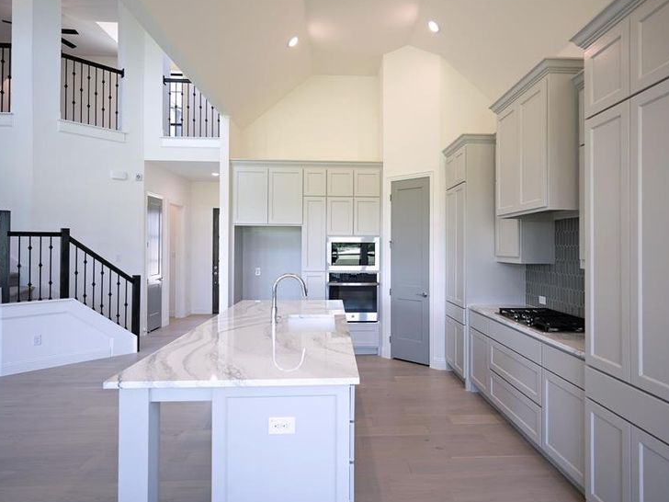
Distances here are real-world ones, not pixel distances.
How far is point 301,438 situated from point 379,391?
2.55m

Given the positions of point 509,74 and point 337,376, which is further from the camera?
point 509,74

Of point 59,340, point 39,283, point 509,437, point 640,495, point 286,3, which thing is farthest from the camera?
point 39,283

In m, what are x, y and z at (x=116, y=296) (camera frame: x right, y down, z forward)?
(-3.41, 0.71, 6.67)

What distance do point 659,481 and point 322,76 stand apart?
6078 mm

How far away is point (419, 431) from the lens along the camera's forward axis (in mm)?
3164

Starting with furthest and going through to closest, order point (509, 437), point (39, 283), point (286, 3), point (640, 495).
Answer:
point (39, 283), point (286, 3), point (509, 437), point (640, 495)

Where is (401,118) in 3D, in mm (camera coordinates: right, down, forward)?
(875, -1726, 5248)

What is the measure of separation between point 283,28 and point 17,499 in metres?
4.49

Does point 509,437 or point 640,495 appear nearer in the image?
point 640,495

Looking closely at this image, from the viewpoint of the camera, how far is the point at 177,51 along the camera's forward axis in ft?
12.0

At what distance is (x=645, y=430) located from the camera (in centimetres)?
164

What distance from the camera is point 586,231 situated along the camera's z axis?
6.73 feet

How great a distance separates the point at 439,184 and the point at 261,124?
2930mm

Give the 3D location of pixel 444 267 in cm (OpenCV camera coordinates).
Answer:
(133, 19, 484)

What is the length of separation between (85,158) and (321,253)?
3.88m

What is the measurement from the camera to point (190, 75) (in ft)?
13.6

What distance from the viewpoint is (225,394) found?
1695 mm

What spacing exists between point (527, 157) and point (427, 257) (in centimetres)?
215

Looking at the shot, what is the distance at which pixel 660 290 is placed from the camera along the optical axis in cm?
157

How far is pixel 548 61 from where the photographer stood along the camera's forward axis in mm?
2678

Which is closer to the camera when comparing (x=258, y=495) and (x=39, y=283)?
(x=258, y=495)

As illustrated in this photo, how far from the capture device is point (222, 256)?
17.8ft
